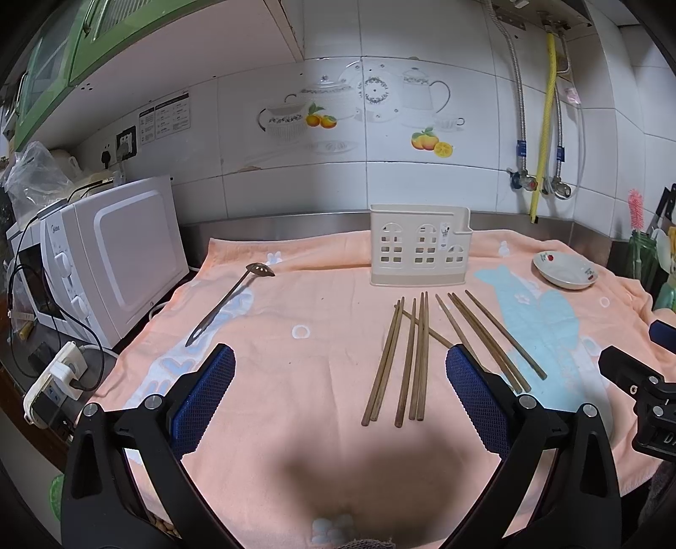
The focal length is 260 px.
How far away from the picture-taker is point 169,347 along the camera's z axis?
32.4 cm

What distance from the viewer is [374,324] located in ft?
1.233

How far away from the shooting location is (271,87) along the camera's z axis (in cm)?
44.5

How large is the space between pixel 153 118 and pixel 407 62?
628 millimetres

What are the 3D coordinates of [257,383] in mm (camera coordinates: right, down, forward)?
(-96, 129, 275)

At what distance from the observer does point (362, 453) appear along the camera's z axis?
0.195 meters

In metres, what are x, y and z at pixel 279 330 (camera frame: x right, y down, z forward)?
(-0.089, 0.084, 0.365)

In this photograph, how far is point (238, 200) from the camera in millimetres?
557

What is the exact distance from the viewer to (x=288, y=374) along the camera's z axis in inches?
11.38

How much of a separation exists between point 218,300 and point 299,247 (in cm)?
21.6

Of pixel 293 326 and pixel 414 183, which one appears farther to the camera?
pixel 414 183

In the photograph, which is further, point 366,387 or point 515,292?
point 515,292

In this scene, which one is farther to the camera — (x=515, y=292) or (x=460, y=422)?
(x=515, y=292)

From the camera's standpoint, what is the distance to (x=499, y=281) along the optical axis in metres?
0.474

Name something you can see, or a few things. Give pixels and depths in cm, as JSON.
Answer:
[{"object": "spoon", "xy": [210, 318], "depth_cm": 38.4}]

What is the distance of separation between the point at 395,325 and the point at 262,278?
286 millimetres

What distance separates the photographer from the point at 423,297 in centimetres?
43.8

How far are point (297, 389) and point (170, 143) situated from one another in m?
0.623
